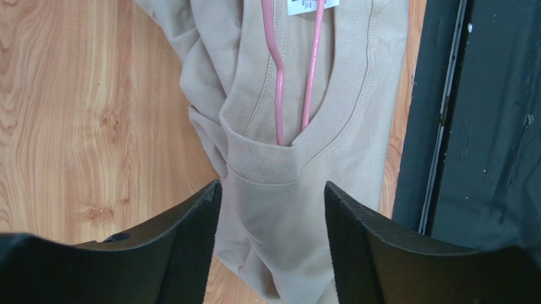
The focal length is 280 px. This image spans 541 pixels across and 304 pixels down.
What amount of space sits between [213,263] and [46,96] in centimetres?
22.4

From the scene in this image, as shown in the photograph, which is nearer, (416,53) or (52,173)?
(416,53)

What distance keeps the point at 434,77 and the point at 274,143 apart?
0.174 metres

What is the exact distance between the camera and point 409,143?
255 mm

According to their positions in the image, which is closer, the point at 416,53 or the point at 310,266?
the point at 310,266

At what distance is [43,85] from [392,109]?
306 millimetres

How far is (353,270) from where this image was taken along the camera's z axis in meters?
0.097

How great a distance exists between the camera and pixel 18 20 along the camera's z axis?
0.247 m

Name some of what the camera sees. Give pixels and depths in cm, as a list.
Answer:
- t-shirt (355,126): 18.8 cm

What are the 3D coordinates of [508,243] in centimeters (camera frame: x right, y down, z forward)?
(22.1, 8.4, 25.6)

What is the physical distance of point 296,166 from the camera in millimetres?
164

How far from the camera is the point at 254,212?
0.514ft

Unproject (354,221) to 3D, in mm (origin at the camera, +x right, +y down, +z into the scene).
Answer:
(28, 23, 96)

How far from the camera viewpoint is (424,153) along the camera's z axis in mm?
257

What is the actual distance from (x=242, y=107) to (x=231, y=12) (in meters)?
0.062

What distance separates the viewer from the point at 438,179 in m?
0.257

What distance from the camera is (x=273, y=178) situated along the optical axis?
156 mm

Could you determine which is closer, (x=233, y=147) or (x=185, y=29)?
(x=233, y=147)
